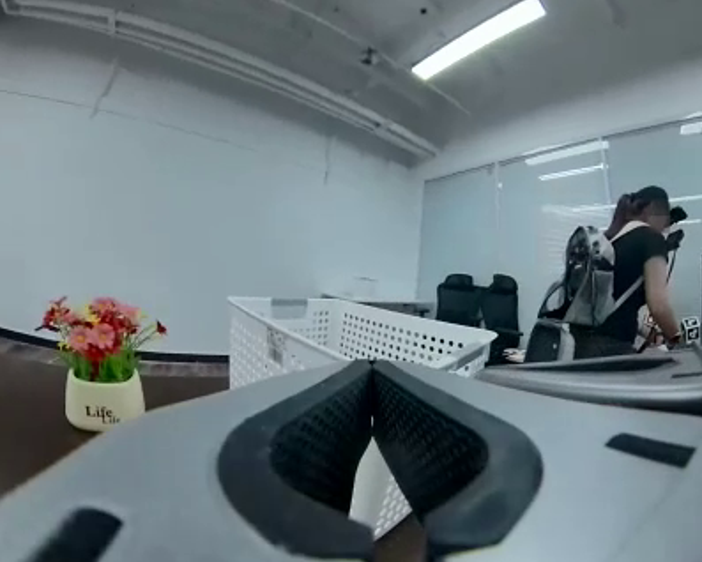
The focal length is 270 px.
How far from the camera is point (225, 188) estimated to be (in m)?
2.323

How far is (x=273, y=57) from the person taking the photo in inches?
85.33

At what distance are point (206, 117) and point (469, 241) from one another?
3069 millimetres

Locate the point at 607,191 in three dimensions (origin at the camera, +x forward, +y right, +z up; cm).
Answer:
(156.8, 212.3, 64.5)

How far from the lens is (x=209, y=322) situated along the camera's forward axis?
238.0cm

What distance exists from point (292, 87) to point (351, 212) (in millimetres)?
1508

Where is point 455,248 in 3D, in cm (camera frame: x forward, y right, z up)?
(292.0, 120.3, 35.5)

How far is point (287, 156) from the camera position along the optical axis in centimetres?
260.2

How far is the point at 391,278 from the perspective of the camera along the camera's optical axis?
336.5 centimetres

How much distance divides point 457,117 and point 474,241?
1.675 metres

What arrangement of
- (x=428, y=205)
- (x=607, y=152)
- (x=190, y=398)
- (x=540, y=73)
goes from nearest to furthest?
(x=190, y=398) → (x=607, y=152) → (x=540, y=73) → (x=428, y=205)

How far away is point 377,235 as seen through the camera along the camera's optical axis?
323.4 centimetres

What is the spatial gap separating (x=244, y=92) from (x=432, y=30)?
216.4 centimetres

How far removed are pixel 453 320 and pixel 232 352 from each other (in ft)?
8.291

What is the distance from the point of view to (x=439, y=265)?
10.204 feet

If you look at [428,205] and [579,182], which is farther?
[428,205]

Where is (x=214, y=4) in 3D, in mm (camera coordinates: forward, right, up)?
(1600, -1422, 2627)

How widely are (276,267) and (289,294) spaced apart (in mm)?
303

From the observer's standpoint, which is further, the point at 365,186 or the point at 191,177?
the point at 365,186

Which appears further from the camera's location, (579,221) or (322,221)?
(322,221)

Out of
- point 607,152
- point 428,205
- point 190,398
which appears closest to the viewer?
point 190,398

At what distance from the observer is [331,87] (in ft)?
8.359

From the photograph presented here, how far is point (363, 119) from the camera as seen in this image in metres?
2.556
